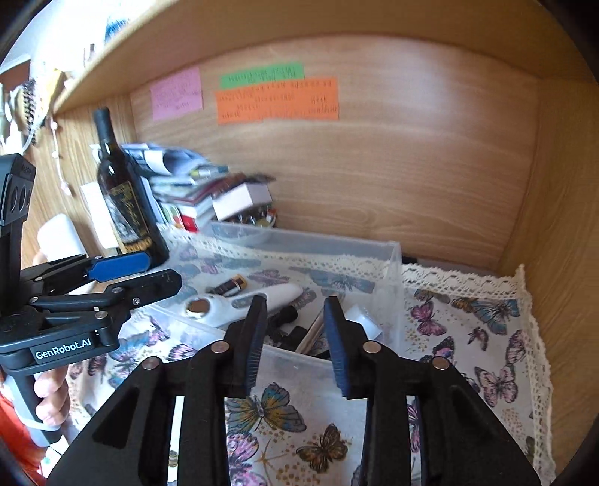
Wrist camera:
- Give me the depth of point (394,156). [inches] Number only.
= 11.3
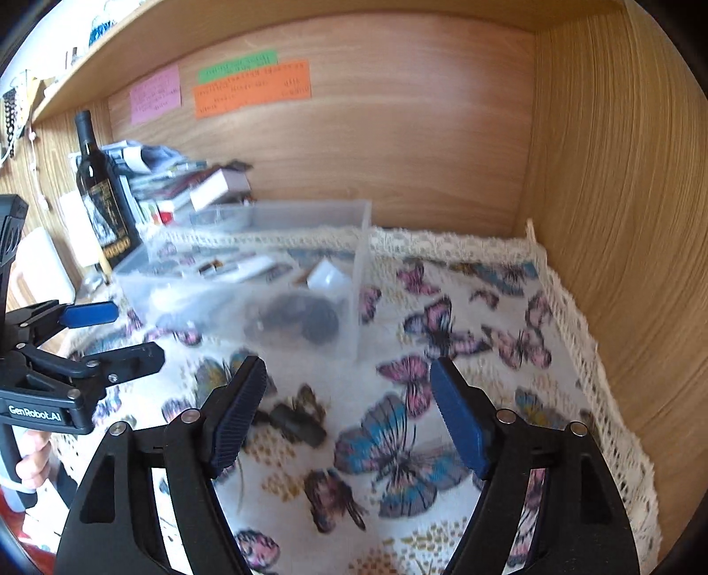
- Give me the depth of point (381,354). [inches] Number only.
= 8.7
